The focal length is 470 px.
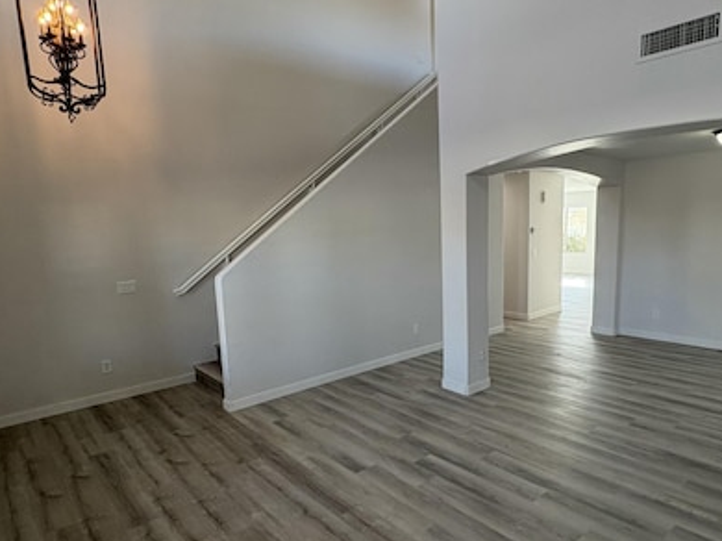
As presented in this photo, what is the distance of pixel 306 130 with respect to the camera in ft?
21.4

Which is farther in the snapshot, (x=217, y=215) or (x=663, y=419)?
(x=217, y=215)

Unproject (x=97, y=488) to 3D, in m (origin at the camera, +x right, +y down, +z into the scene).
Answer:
(-1.90, 1.60, 3.58)

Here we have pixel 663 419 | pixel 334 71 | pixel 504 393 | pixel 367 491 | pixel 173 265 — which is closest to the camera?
pixel 367 491

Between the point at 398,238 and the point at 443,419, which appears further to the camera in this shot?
the point at 398,238

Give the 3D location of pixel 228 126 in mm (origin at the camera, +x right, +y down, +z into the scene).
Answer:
(-1528, -1680, 5926)

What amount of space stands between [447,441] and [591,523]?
137 centimetres

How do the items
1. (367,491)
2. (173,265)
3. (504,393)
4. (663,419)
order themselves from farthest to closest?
(173,265) > (504,393) > (663,419) > (367,491)

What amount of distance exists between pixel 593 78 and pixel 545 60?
509 mm

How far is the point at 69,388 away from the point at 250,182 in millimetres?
2979

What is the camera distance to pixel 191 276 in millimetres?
5747

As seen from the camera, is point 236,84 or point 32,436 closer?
point 32,436

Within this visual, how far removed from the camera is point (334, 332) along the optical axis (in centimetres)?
556

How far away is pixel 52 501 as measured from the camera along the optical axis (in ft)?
11.4

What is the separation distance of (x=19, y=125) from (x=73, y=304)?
174 cm

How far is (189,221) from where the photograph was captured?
574cm

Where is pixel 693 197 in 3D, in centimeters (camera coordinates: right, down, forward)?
(468, -102, 624)

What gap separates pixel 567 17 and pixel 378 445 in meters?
3.71

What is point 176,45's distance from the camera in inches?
221

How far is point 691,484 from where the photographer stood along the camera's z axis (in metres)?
2.95

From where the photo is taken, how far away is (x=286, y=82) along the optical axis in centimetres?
633

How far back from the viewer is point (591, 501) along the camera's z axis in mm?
2884

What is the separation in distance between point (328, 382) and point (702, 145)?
18.2 feet
